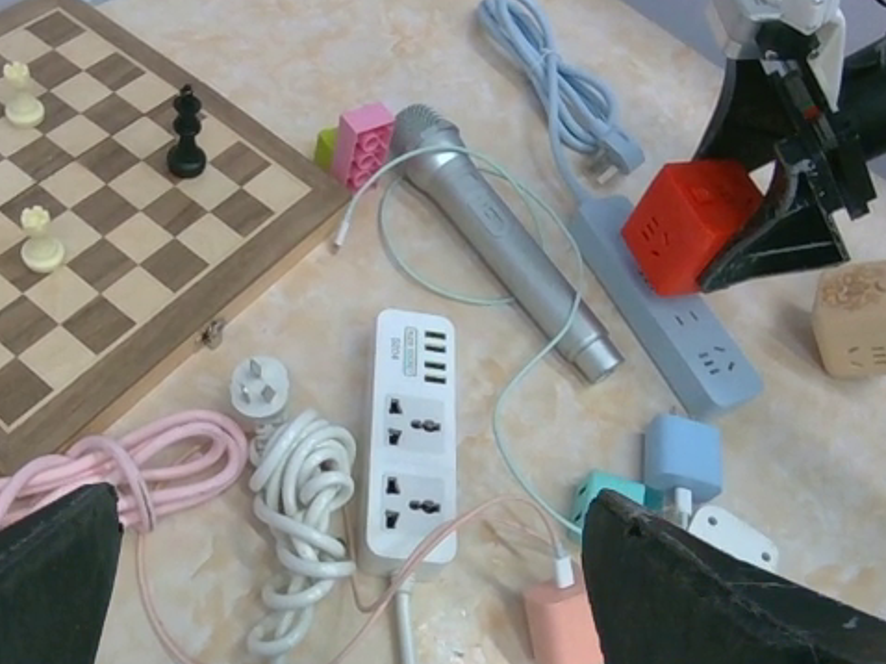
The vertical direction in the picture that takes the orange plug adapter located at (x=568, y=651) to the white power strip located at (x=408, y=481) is up.
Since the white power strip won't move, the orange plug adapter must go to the left in the image to meet it.
